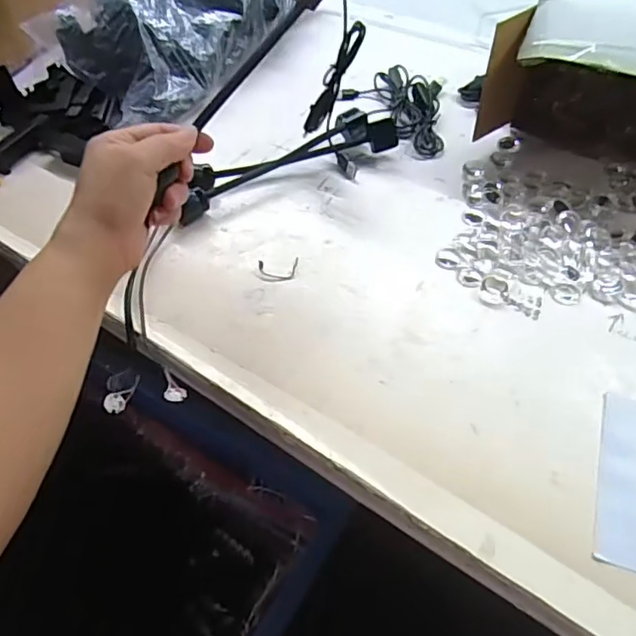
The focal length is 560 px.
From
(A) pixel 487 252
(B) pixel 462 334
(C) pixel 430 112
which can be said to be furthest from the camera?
(C) pixel 430 112

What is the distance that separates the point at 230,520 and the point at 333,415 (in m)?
0.677

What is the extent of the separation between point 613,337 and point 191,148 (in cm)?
33.4

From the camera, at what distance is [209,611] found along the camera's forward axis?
3.009 ft

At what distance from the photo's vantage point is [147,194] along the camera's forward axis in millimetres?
356

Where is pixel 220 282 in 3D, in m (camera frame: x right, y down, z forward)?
(-0.082, -0.030, 0.472)

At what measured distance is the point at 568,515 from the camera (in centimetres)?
33.9

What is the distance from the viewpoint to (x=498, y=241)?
0.476 metres

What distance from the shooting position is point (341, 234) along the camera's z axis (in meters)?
0.507

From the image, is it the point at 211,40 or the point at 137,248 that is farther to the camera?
the point at 211,40

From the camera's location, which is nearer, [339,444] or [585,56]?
[339,444]

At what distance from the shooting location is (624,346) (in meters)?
0.412

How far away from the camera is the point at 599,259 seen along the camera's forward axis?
18.09 inches

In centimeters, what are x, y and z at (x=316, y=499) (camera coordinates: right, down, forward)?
(-0.1, 19.8, 61.1)

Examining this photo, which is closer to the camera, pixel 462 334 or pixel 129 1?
pixel 462 334

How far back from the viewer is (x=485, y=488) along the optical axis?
35.6 centimetres

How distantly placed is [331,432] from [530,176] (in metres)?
0.317

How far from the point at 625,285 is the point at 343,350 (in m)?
0.229

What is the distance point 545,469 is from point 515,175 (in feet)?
0.961

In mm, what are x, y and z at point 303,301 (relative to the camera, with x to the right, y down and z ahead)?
(-12, -14, 459)

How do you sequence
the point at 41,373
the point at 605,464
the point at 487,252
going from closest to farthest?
the point at 41,373 < the point at 605,464 < the point at 487,252

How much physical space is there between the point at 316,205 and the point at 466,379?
0.230 m

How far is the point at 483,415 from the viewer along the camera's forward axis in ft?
1.261
